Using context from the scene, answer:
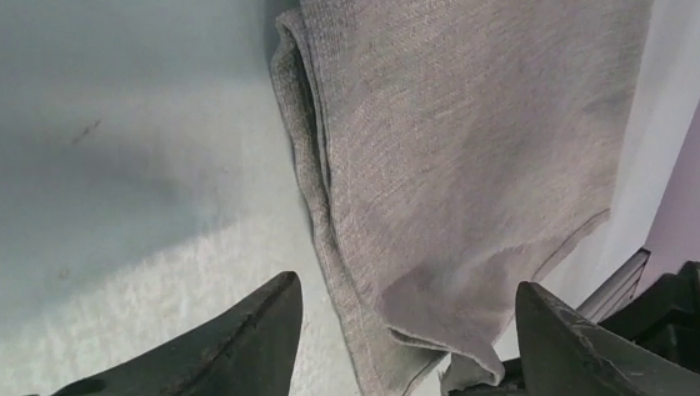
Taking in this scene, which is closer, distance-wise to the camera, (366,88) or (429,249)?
(366,88)

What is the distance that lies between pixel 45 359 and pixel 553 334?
120 mm

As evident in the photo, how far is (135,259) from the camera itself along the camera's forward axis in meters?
0.14

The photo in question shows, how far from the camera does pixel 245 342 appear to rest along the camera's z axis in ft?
0.33

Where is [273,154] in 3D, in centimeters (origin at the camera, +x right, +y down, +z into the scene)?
(-2.2, -1.3, 16.5)

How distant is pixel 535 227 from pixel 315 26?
0.24m

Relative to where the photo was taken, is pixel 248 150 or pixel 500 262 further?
pixel 500 262

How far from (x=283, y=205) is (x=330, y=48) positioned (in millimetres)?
51

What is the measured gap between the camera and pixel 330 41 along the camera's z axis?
160 mm

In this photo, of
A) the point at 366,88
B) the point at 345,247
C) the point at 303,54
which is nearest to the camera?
the point at 303,54

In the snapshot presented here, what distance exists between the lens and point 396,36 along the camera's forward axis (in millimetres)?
184

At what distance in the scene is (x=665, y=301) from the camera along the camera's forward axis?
0.20 metres

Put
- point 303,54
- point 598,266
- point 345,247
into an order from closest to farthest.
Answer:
point 303,54
point 345,247
point 598,266

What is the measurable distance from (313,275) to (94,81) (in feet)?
0.33

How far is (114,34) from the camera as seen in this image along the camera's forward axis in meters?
0.12

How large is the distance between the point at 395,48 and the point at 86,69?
3.89 inches

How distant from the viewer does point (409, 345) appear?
0.28 meters

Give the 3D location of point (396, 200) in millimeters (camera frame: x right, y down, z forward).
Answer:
(20, 1, 219)

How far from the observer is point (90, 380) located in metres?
0.09

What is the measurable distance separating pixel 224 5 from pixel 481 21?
0.12 meters

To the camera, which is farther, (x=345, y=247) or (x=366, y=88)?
(x=345, y=247)

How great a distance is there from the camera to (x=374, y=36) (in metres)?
0.17

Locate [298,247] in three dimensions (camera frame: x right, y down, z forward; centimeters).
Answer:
(-1.7, 1.7, 18.8)
